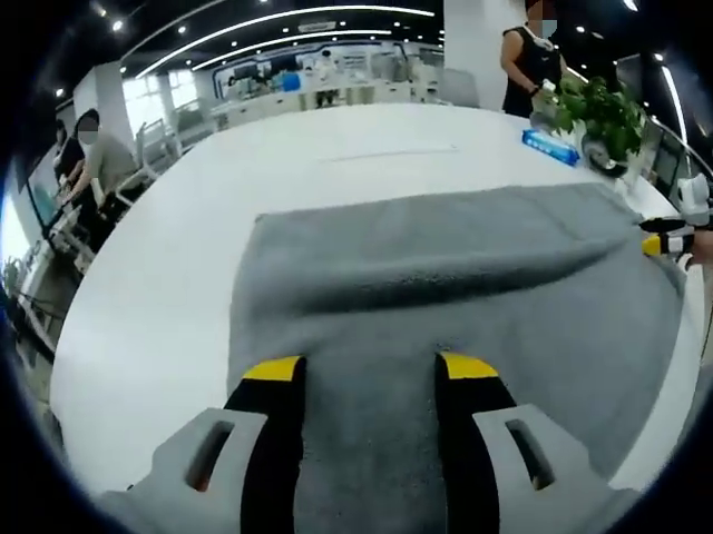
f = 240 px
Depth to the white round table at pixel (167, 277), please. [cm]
17.4 cm
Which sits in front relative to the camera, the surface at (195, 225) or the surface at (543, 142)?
the surface at (195, 225)
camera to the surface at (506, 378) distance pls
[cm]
9.8 cm
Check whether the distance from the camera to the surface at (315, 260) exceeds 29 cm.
no
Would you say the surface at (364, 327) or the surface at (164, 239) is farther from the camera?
the surface at (164, 239)
